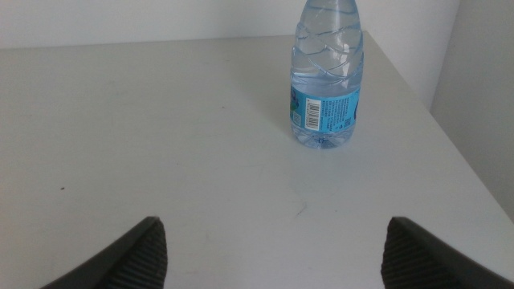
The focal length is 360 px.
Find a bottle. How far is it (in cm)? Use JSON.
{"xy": [327, 57], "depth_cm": 30.9}
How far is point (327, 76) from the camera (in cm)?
31.6
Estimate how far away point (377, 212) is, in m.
0.30
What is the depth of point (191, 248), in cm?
27.9
